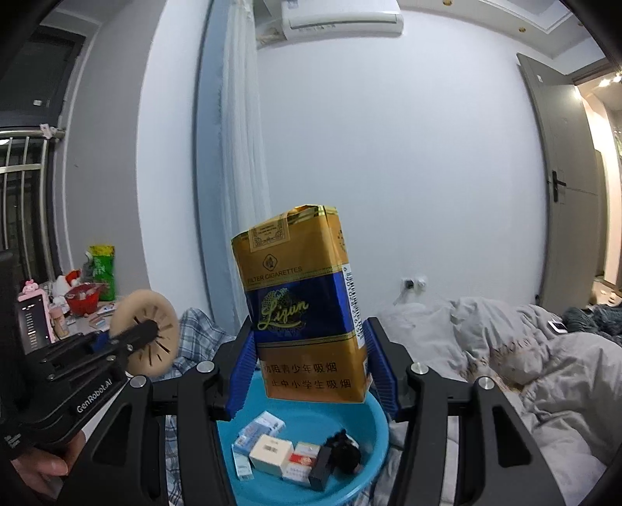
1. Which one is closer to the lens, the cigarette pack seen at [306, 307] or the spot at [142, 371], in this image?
The cigarette pack seen at [306, 307].
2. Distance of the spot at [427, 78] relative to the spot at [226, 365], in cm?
177.5 centimetres.
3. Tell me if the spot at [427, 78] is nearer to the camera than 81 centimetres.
Nope.
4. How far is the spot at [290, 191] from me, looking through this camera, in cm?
142.1 centimetres.
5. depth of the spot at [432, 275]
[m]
1.386 metres.
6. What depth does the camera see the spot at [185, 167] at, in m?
0.841 metres.
